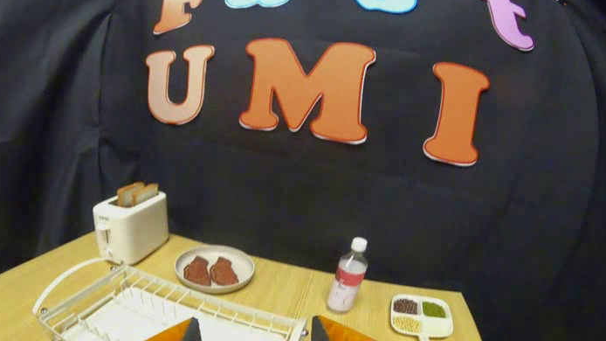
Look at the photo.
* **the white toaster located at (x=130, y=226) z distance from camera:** 0.544 m
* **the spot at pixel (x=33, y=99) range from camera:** 0.609 m
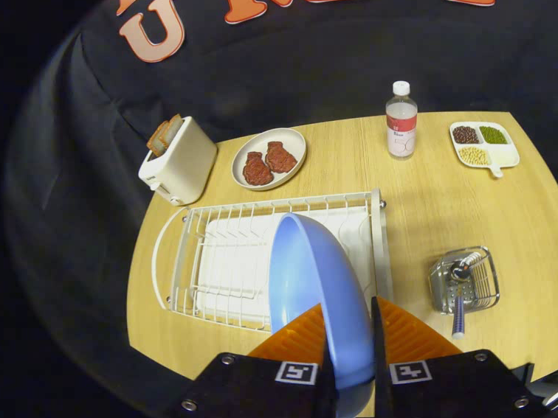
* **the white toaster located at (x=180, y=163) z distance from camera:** 0.536 m
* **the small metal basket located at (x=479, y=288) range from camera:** 0.229 m
